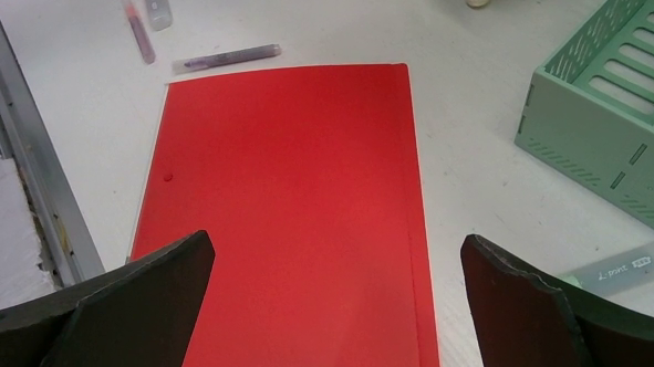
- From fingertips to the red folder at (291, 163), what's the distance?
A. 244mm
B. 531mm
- A
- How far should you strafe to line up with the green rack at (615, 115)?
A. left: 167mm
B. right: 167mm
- B
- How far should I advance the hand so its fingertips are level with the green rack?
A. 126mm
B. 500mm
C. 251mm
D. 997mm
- A
